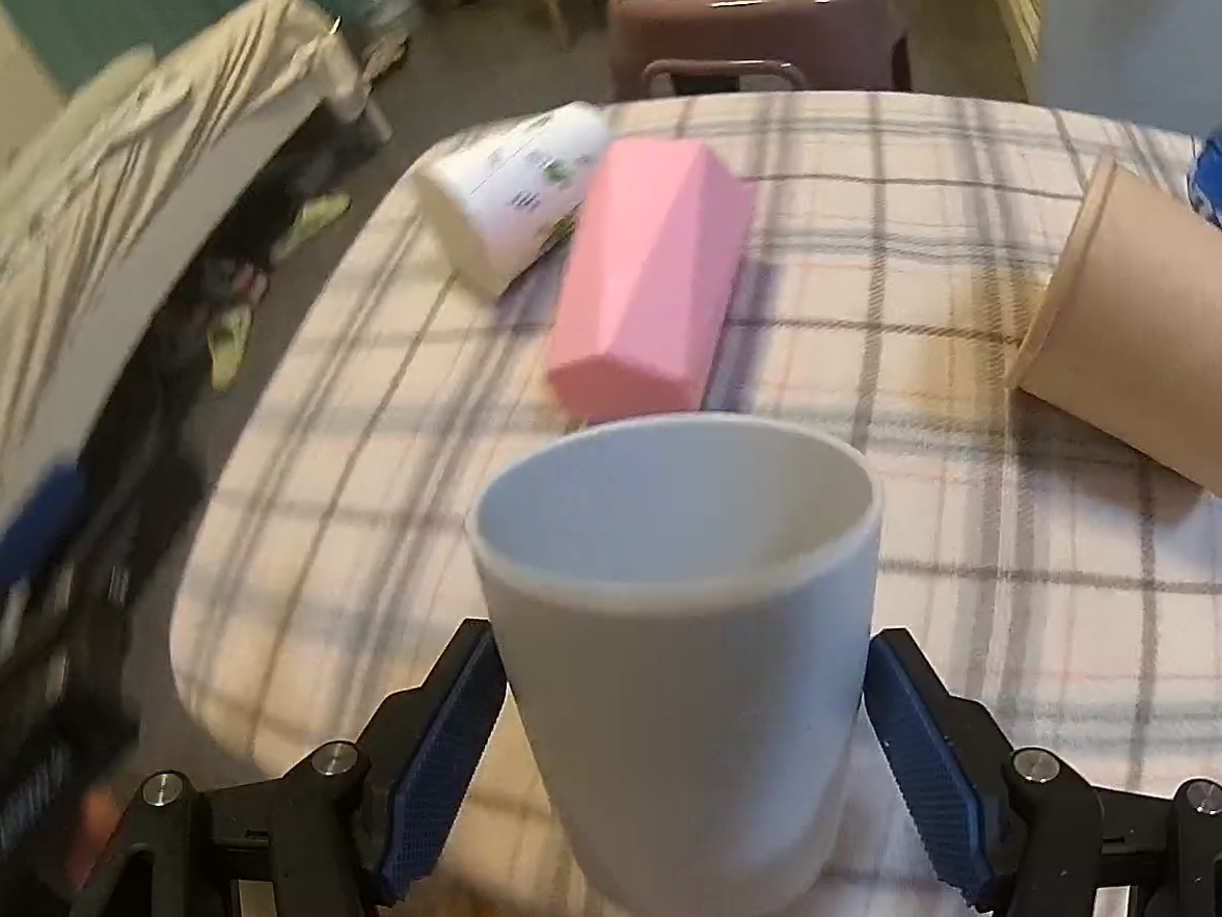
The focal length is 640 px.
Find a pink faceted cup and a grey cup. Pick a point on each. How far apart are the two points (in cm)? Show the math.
Pink faceted cup: at (650, 287), depth ≈ 19.3 cm
Grey cup: at (687, 652), depth ≈ 7.6 cm
Difference across the image ≈ 7.9 cm
Depth difference = 19.3 - 7.6 = 11.7 cm
Distance = sqrt(difference across the image^2 + depth difference^2) = sqrt(7.9^2 + 11.7^2) = 14.1 cm
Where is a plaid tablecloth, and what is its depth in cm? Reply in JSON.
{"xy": [1050, 619], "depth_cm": 16.6}
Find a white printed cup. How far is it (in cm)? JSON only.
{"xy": [515, 194], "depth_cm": 24.0}
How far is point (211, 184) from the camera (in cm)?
102.9
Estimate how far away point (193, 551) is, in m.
0.25
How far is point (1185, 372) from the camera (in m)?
0.13
